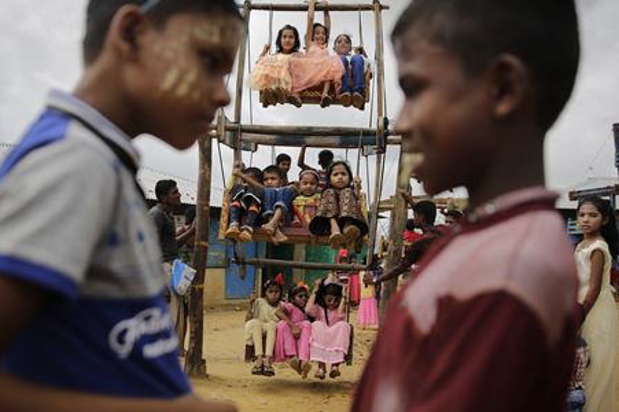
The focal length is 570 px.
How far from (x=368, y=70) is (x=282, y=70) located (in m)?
1.10

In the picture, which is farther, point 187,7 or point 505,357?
point 187,7

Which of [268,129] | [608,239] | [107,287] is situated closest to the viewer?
[107,287]

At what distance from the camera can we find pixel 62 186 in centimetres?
75

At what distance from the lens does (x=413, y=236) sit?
10479 mm

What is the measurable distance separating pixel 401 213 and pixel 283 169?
2160 millimetres

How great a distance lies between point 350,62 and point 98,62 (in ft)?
21.4

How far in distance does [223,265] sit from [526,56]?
19.1m

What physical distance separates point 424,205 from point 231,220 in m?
2.39

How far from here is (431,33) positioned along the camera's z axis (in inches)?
37.5

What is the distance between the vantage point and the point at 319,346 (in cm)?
735

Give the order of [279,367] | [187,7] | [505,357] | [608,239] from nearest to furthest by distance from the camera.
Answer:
[505,357] < [187,7] < [608,239] < [279,367]

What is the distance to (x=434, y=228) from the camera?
6.26 m

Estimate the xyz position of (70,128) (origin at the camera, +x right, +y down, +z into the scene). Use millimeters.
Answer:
(-368, -119, 855)

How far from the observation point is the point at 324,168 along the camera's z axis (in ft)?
27.7

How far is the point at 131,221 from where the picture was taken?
886 millimetres

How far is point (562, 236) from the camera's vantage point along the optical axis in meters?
0.82

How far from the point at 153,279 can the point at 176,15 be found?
479 mm

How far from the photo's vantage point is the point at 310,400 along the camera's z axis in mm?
6628

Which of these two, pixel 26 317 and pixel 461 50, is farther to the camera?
pixel 461 50

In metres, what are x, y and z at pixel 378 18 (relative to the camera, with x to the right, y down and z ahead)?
(0.85, -2.34, 7.23)

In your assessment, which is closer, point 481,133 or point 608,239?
point 481,133

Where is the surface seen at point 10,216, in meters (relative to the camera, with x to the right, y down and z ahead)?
(-0.39, 0.01, 0.71)
